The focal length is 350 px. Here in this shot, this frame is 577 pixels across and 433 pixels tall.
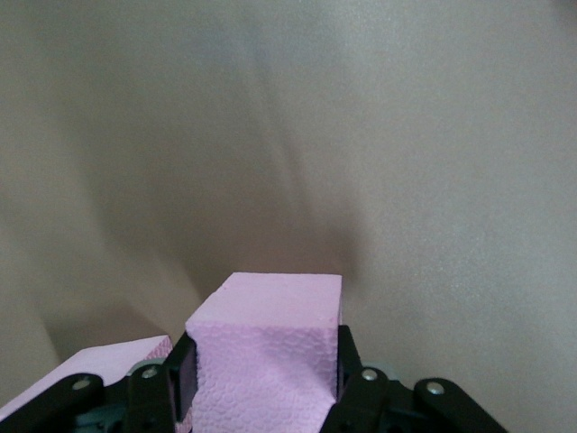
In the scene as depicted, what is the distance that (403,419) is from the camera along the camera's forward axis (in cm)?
10.3

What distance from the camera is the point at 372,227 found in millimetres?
177

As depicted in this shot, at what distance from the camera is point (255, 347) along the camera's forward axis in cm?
13.1

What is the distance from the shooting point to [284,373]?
0.132 metres

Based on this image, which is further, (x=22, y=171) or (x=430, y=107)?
(x=22, y=171)

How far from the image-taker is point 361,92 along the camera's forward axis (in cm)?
16.8

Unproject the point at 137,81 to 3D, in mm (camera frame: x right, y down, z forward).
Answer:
(-81, -73, 183)

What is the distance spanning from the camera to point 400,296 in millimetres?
181

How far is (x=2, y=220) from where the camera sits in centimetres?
21.0

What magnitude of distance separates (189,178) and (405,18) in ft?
0.430

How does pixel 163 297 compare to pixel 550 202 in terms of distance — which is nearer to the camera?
pixel 550 202

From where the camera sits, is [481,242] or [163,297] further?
[163,297]

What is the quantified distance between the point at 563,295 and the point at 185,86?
0.708ft

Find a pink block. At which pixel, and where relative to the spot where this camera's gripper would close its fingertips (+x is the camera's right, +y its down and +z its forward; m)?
[267, 337], offset (0.001, -0.019, -0.035)

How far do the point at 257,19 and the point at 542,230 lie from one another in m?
0.171

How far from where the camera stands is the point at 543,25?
152 mm

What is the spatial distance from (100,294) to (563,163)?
0.255 metres

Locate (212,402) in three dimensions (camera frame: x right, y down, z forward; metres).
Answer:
(-0.031, 0.072, 0.137)
